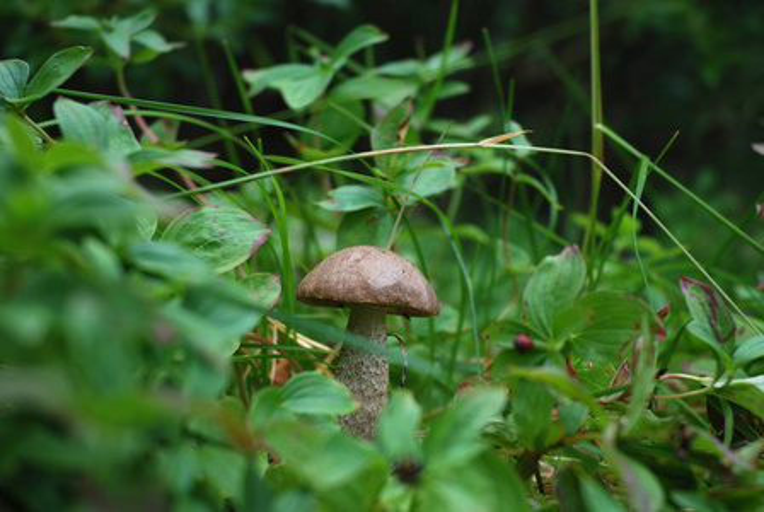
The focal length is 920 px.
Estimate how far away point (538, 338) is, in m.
0.32
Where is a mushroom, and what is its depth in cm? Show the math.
Pixel: (367, 318)
Edge pixels: (364, 437), (369, 246)
Size in pixels = √((369 - 364)² + (437 - 246)²) = 191 px
Actual size ≈ 7.8 cm
Distance = focal length × actual size / size in pixels = 920 × 7.8 / 191 = 37.6 cm
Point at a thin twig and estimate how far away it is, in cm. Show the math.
Pixel: (411, 190)
Edge pixels: (387, 248), (449, 123)
Size in pixels = √((449 - 387)² + (248 - 123)²) = 140 px
Actual size ≈ 6.2 cm
Distance = focal length × actual size / size in pixels = 920 × 6.2 / 140 = 40.7 cm
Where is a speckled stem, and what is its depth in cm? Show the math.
Pixel: (365, 371)
Edge pixels: (362, 437), (367, 306)
Size in pixels = √((367 - 362)² + (437 - 306)²) = 131 px
Actual size ≈ 5.6 cm
Distance = focal length × actual size / size in pixels = 920 × 5.6 / 131 = 39.3 cm
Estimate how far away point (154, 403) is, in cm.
22.4
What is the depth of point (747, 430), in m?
0.34
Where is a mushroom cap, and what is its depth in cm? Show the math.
Pixel: (369, 282)
Edge pixels: (306, 277), (434, 292)
Size in pixels = √((434 - 306)² + (292 - 277)²) = 129 px
Actual size ≈ 5.2 cm
Distance = focal length × actual size / size in pixels = 920 × 5.2 / 129 = 37.1 cm
